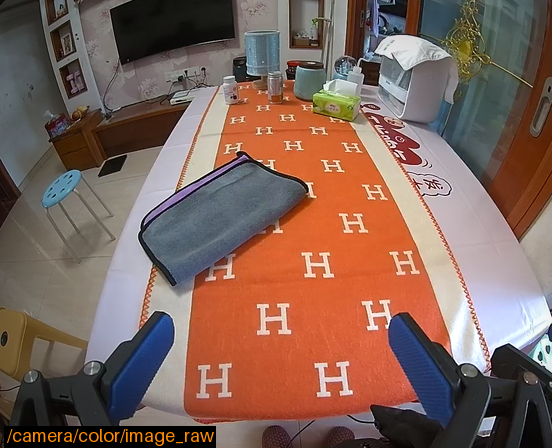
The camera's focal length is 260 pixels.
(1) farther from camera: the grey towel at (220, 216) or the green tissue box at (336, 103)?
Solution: The green tissue box
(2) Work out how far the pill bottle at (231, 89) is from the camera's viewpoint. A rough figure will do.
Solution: 0.80 meters
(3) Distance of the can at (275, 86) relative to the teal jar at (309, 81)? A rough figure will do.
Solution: 0.12 meters
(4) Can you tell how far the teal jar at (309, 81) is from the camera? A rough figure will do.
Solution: 0.78 meters
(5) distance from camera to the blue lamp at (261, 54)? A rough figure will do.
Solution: 0.81 meters
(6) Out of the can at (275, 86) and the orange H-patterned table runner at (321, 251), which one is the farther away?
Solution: The can
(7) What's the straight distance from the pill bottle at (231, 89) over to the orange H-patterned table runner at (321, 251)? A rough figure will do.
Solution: 0.69 meters
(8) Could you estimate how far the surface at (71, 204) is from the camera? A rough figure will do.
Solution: 1.71 meters
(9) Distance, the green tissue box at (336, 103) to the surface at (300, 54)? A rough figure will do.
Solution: 1.62 meters
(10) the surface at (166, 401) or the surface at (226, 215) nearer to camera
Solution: The surface at (166, 401)
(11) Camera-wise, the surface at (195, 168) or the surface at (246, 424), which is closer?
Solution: The surface at (195, 168)
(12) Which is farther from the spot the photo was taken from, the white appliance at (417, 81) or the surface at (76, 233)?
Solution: The surface at (76, 233)
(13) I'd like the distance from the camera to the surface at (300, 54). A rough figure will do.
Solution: 1.88 meters
